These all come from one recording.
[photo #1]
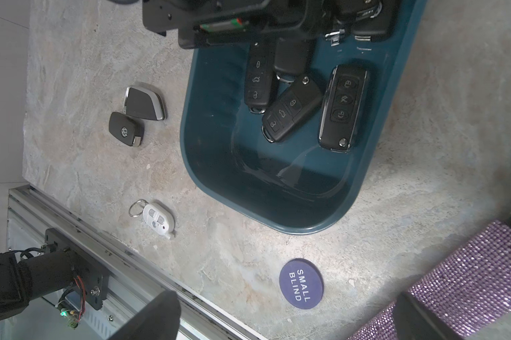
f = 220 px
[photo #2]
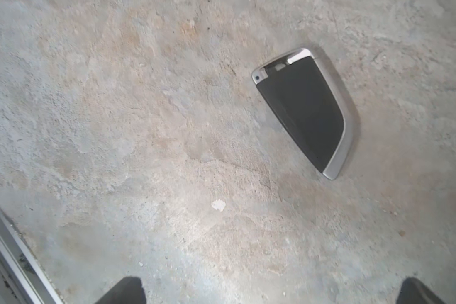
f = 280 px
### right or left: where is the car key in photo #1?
Right.

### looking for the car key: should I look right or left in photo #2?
Right.

